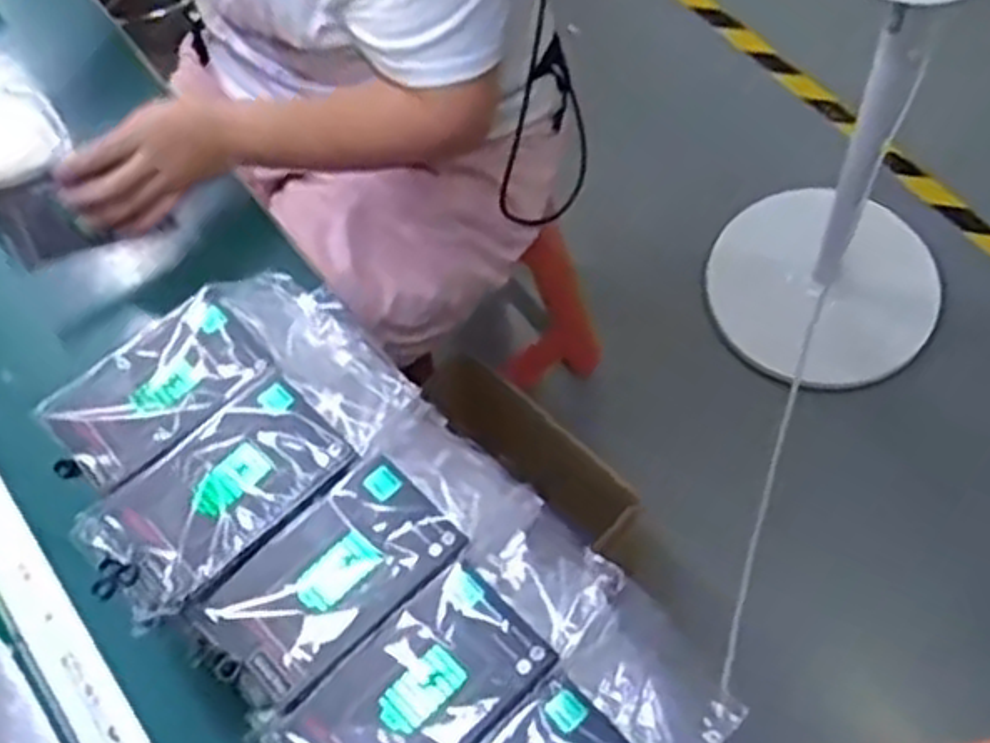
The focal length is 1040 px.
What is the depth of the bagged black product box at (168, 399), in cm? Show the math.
Opposite edges: (47, 431), (254, 281)
Physical span ≈ 17.3 cm
Span in the image = √((254 − 47)² + (431 − 281)²) = 256 px
Distance = focal length × physical span / span in the image = 1040 × 17.3 / 256 = 70.3 cm
